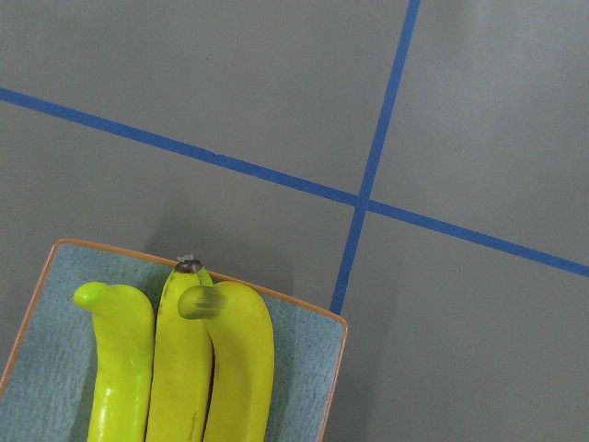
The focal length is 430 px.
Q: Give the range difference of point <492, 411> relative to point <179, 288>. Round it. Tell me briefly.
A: Point <492, 411> is more remote from the camera than point <179, 288> by 11 centimetres.
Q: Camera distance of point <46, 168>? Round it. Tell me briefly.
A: Seen from the camera, point <46, 168> lies at a depth of 35 centimetres.
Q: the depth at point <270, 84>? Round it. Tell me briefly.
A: In camera coordinates, point <270, 84> has a depth of 38 centimetres.
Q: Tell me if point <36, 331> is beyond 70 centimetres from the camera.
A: No
